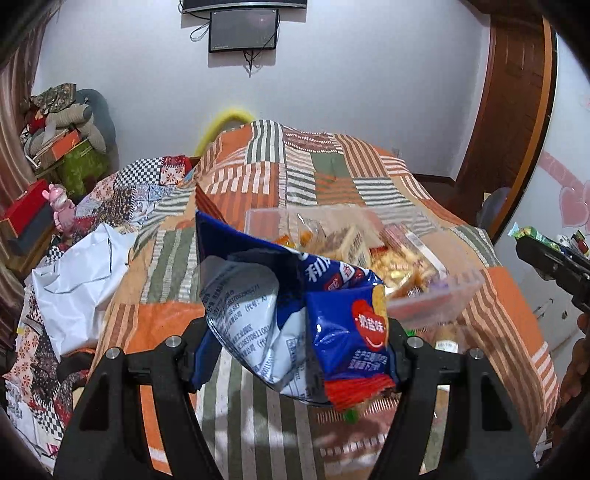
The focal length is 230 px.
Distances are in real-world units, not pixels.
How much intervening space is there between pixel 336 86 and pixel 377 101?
348mm

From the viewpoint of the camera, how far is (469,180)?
5.513 ft

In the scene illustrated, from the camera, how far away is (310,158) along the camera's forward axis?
0.62m

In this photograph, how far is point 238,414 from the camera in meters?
0.15

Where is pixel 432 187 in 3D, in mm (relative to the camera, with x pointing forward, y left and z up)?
(1887, -1333, 495)

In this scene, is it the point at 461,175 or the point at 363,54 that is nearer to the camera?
the point at 363,54

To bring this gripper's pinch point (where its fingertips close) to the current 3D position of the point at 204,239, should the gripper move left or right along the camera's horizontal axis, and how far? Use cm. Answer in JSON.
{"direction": "left", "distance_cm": 3.4}

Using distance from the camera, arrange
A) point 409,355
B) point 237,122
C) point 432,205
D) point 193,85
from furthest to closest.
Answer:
point 237,122, point 193,85, point 432,205, point 409,355

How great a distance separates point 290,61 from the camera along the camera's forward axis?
1.09m

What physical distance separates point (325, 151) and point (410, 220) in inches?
17.00

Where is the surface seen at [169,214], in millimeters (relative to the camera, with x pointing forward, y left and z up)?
(420, 264, 50)

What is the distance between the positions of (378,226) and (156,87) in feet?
5.05

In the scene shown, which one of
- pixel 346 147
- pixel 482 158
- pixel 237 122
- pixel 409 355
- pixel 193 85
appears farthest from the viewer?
pixel 482 158

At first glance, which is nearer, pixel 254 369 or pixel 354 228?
pixel 254 369

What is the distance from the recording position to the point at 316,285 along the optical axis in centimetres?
8.4

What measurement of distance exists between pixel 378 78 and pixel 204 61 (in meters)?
1.17

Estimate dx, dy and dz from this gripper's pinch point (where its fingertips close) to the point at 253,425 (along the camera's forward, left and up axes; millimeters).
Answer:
(14, 36, -127)

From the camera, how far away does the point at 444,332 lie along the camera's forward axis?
0.629ft

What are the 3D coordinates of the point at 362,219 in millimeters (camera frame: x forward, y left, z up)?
(298, -90, 26)

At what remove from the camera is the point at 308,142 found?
67.3 centimetres

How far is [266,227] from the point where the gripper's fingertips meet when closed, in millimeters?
172

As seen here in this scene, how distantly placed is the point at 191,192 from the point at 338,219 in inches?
14.52

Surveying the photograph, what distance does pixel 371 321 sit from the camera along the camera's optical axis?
0.07 m

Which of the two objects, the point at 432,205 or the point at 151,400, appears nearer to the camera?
the point at 151,400

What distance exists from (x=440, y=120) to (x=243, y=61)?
1662 millimetres

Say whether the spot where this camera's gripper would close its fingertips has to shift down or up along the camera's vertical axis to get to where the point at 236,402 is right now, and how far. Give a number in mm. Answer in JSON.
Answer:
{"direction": "down", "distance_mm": 114}

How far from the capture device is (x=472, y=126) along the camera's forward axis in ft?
4.84
